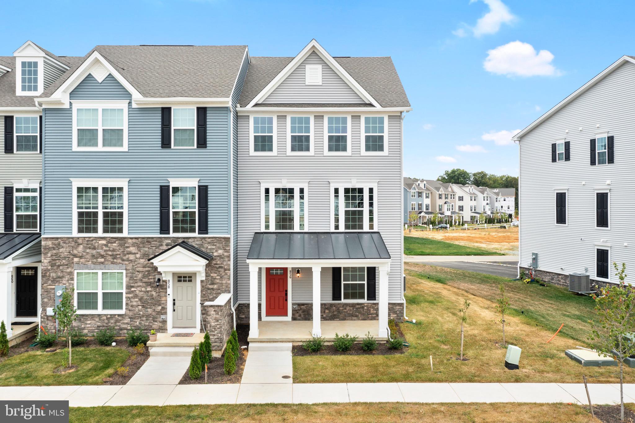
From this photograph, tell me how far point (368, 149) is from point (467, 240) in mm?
42464

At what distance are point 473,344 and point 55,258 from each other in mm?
16470

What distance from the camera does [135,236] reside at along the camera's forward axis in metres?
14.5

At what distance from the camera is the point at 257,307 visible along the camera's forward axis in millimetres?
14188

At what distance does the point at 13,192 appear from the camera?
50.9ft

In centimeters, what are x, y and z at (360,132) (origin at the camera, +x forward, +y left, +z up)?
(1611, -188, 349)

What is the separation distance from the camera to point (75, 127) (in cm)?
1450

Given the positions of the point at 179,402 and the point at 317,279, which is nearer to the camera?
the point at 179,402

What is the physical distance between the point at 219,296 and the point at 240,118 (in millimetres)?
7650

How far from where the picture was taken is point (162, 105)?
14.5 metres

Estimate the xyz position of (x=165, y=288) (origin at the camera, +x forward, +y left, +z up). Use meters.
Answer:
(14.46, 6.03, -3.06)

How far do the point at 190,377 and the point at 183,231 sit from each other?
576 cm

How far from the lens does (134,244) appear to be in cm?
1448

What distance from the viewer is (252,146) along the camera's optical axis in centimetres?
1605

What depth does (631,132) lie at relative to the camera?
1902 centimetres

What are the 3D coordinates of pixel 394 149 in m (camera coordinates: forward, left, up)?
(16.12, -3.42, 2.74)

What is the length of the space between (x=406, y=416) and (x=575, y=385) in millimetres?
5551

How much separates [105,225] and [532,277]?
25.5 m

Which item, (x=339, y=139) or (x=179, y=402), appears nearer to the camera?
(x=179, y=402)

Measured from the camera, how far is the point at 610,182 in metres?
20.0
